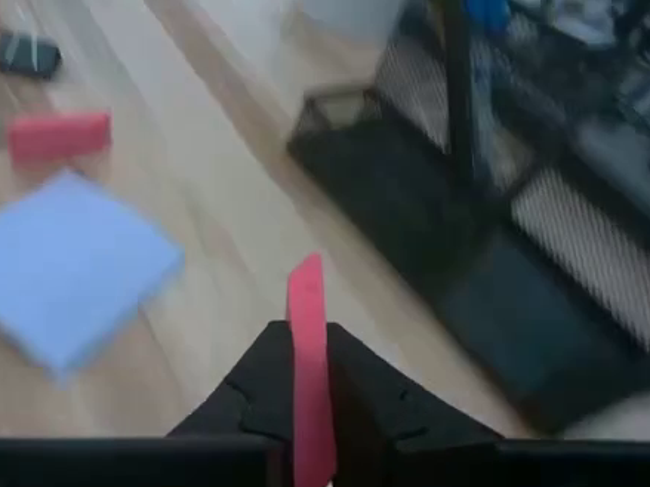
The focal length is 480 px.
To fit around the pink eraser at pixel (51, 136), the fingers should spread 2.2 cm.
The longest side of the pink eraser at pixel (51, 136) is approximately 4.7 cm.
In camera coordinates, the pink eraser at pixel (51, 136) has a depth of 23.2 cm.
